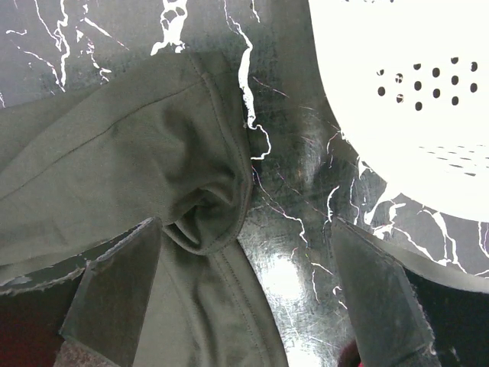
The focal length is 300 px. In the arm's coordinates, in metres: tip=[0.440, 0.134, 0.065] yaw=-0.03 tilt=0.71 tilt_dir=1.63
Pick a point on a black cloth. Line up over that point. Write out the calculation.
Black cloth: at (99, 160)
Going straight down, the gripper lands at: (249, 206)
Error right in the picture ≈ -0.090 m
Error up in the picture ≈ 0.030 m
Picture right, in the arm's axes = (cos(yaw), sin(yaw)) = (cos(-0.03), sin(-0.03)) = (1.000, -0.030)
Picture up, in the arm's axes = (-sin(yaw), cos(yaw)) = (0.030, 1.000)
Move = error right × picture right + error up × picture up = -0.090 × (1.000, -0.030) + 0.030 × (0.030, 1.000) = (-0.089, 0.033) m
Target = tip + move = (0.440, 0.134) + (-0.089, 0.033) = (0.351, 0.167) m
Length of the move = √((-0.089)² + 0.033²) = 0.095 m
Lined up to begin with (within 0.02 m)? 0.095 ≥ 0.02, so no
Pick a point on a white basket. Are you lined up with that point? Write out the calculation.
White basket: at (384, 50)
Going straight down, the gripper lands at: (249, 206)
Error right in the picture ≈ 0.078 m
Error up in the picture ≈ 0.092 m
Picture right, in the arm's axes = (cos(yaw), sin(yaw)) = (cos(-0.03), sin(-0.03)) = (1.000, -0.030)
Picture up, in the arm's axes = (-sin(yaw), cos(yaw)) = (0.030, 1.000)
Move = error right × picture right + error up × picture up = 0.078 × (1.000, -0.030) + 0.092 × (0.030, 1.000) = (0.081, 0.090) m
Target = tip + move = (0.440, 0.134) + (0.081, 0.090) = (0.521, 0.224) m
Length of the move = √(0.081² + 0.090²) = 0.121 m
Lined up (within 0.02 m)? 0.121 ≥ 0.02, so no
